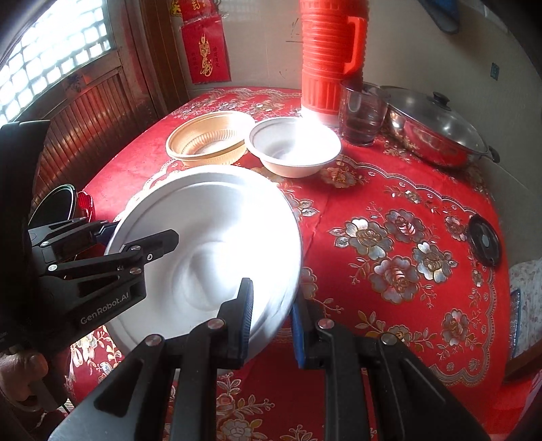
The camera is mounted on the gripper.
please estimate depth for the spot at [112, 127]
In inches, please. 19.4in.
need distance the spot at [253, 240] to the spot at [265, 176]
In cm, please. 15.3cm.
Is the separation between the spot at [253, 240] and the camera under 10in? Yep.
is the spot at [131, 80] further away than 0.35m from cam Yep.
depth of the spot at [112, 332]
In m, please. 0.099m.
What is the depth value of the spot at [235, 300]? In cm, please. 9.6cm.
